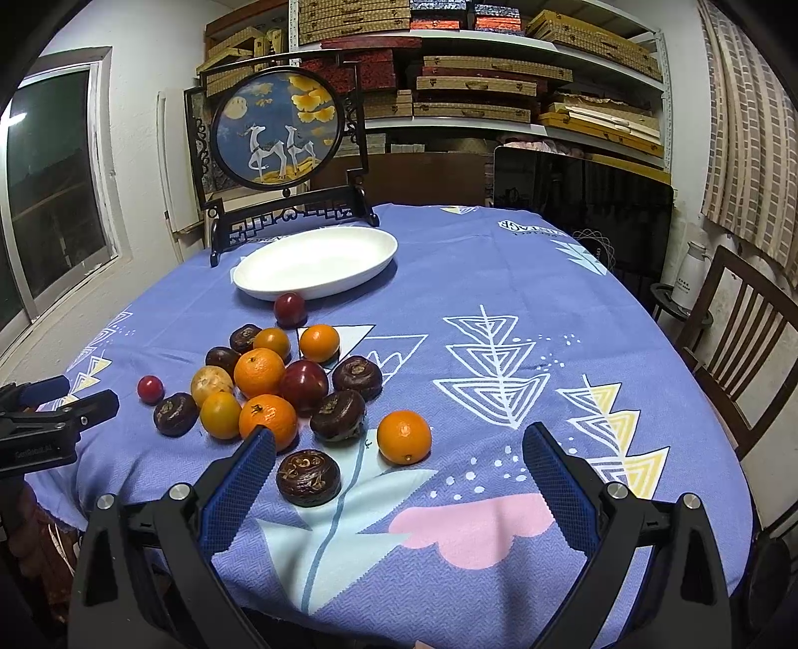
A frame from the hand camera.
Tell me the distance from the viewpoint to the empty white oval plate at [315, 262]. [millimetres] approximately 488 millimetres
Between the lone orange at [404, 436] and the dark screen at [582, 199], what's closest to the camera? the lone orange
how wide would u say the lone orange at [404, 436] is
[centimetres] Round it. approximately 3 centimetres
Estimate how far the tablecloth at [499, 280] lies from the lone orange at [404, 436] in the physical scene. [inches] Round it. approximately 12 inches
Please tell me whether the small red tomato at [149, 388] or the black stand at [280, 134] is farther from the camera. the black stand
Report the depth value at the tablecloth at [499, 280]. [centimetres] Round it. approximately 42 centimetres
